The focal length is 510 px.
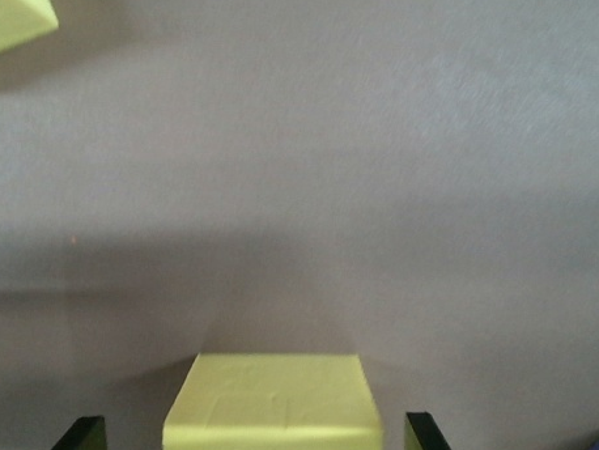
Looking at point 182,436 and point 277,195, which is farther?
point 277,195

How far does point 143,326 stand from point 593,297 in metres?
0.17

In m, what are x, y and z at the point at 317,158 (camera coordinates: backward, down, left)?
(-0.189, -0.024, -0.006)

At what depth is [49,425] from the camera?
0.20 meters

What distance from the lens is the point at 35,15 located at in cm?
16.9

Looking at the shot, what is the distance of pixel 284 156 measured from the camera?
0.19 metres

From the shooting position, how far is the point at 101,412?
7.74 inches

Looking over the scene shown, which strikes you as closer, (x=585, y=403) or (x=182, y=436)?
(x=182, y=436)

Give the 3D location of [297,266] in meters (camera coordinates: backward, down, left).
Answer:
(-0.193, 0.016, 0.001)

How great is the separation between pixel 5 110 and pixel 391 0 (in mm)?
147

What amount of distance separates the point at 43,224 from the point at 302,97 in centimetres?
10.9

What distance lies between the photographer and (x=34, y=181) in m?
0.19

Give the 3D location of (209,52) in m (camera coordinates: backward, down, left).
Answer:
(-0.185, -0.063, 0.033)

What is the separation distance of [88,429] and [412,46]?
16.4cm

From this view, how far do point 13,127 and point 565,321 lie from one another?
22.3 cm

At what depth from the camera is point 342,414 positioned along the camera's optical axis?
5.57 inches

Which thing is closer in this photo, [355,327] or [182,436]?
[182,436]

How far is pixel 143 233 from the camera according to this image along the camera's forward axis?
0.624ft

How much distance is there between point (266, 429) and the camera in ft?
0.43

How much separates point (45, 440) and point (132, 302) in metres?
0.07

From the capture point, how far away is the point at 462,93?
0.19 m
